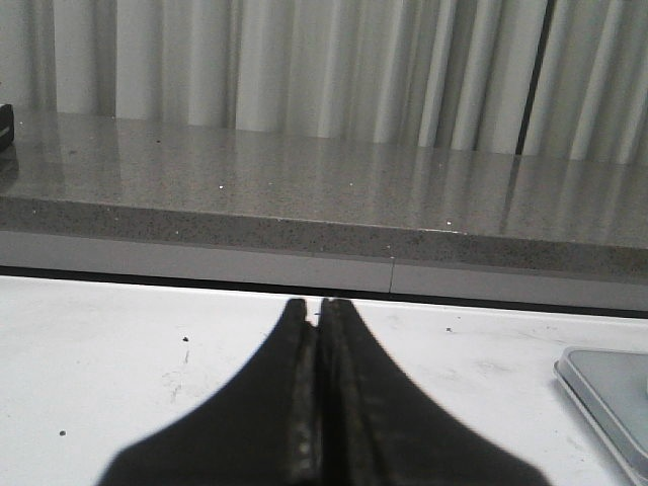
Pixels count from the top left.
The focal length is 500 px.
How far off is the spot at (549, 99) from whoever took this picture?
117.3 cm.
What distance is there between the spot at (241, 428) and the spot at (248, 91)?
113.6 cm.
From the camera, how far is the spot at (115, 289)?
57.6 cm.
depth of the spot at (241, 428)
6.5 cm.
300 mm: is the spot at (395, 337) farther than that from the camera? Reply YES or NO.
YES.
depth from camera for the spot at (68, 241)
58.1 cm.
